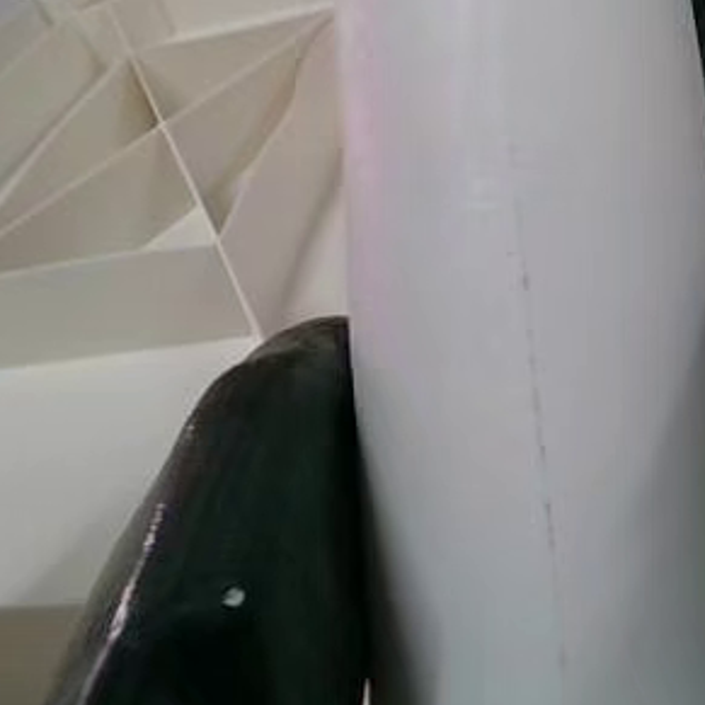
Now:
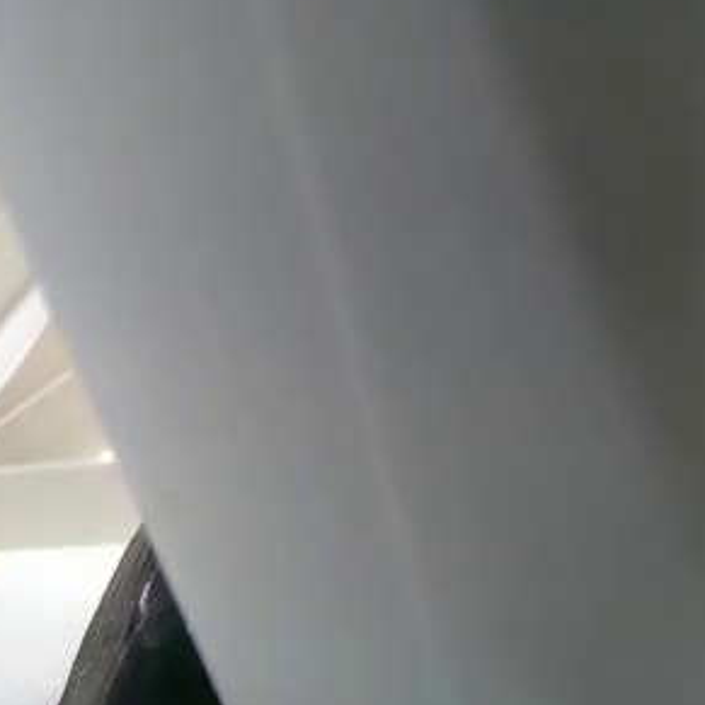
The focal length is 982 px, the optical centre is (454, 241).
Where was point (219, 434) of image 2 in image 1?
out of view
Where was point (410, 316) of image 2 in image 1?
out of view
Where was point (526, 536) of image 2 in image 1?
out of view
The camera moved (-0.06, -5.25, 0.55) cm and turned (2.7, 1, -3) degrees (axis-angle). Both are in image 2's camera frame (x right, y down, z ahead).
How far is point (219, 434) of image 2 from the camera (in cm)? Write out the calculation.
Match in image 1: out of view, so can't triangulate
Estimated depth: about 5.6 cm
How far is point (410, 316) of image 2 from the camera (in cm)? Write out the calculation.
Match in image 1: out of view, so can't triangulate
Estimated depth: about 5.1 cm
